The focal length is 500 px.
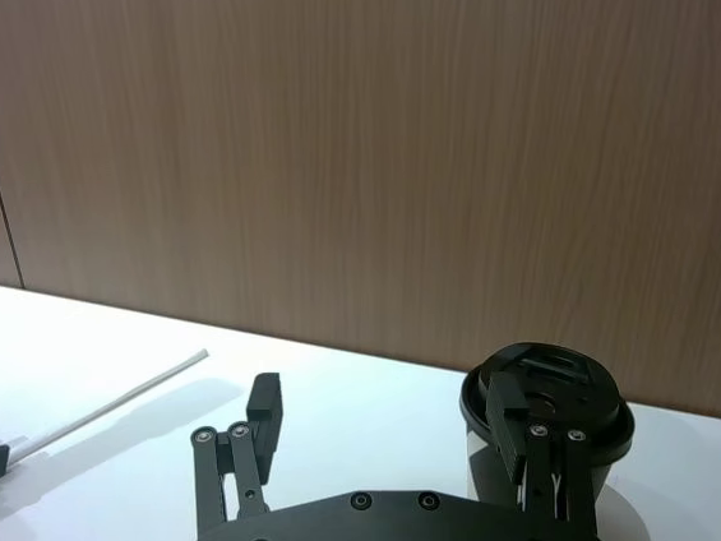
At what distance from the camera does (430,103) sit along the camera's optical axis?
0.397 m

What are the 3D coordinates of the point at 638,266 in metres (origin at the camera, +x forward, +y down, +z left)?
(0.393, -0.003, -0.217)

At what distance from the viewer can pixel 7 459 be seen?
1.076ft

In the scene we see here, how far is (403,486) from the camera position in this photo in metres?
0.341

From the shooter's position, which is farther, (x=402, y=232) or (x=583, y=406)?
(x=402, y=232)

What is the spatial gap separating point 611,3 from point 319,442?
14.65 inches

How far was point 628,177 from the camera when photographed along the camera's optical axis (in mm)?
373

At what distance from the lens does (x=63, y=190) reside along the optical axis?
548 millimetres

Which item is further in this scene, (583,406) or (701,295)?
(701,295)

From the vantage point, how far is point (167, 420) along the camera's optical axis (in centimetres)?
39.9

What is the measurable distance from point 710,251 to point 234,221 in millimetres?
404

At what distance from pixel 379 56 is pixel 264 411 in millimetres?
325

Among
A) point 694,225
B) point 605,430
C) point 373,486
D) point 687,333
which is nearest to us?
point 605,430

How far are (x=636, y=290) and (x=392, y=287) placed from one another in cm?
20.1

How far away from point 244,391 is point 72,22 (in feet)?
1.256

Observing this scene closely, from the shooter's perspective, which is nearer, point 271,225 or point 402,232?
point 402,232

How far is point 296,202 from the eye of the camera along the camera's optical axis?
46.5 centimetres

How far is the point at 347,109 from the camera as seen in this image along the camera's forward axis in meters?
0.419

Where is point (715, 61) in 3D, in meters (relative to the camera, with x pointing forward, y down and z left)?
(0.333, -0.137, -0.233)

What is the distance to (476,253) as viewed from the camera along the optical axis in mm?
429

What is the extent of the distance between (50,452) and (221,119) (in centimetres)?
30.7

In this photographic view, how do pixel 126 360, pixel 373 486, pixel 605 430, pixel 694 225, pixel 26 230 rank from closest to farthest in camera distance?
pixel 605 430 → pixel 373 486 → pixel 694 225 → pixel 126 360 → pixel 26 230

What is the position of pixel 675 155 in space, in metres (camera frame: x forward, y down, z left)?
(0.358, -0.082, -0.224)
